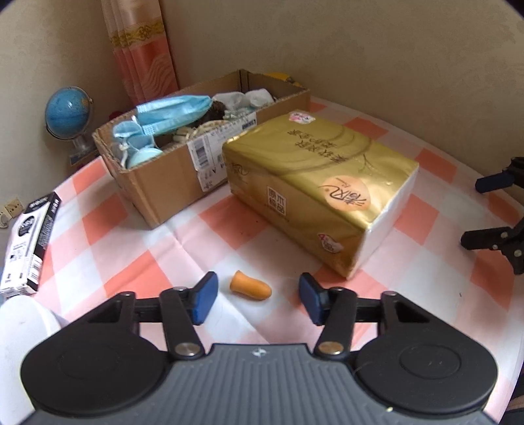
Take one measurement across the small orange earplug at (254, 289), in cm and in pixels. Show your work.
Real size ≈ 2.7 cm
Opposite edges: (231, 279), (269, 296)
Apparent size = √((269 − 231)² + (296 − 279)²) = 42 px
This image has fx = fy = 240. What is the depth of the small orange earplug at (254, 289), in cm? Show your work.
Depth = focal length × real size / apparent size = 240 × 2.7 / 42 = 15.4 cm
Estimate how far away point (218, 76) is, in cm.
55.5
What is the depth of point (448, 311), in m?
0.13
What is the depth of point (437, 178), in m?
0.23
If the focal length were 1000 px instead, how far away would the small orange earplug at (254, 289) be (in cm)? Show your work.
Depth = focal length × real size / apparent size = 1000 × 2.7 / 42 = 64.3 cm
